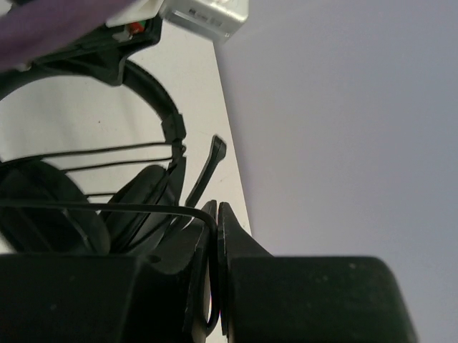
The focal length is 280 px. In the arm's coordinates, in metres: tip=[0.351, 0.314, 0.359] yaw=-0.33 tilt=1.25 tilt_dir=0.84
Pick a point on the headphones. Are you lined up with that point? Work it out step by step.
Headphones: at (32, 230)
Going straight down, the gripper lands at: (117, 211)
Error right in the picture ≈ -0.052 m
Error up in the picture ≈ -0.015 m
Picture right, in the arm's axes = (cos(yaw), sin(yaw)) = (cos(-0.33), sin(-0.33)) = (0.946, -0.324)
Picture up, in the arm's axes = (-sin(yaw), cos(yaw)) = (0.324, 0.946)
Move = error right × picture right + error up × picture up = -0.052 × (0.946, -0.324) + (-0.015) × (0.324, 0.946) = (-0.054, 0.003) m
New position = tip + move = (0.351, 0.314) + (-0.054, 0.003) = (0.297, 0.317) m
Distance to move = √((-0.054)² + 0.003²) = 0.054 m
Lined up (within 0.02 m)? 0.054 ≥ 0.02, so no
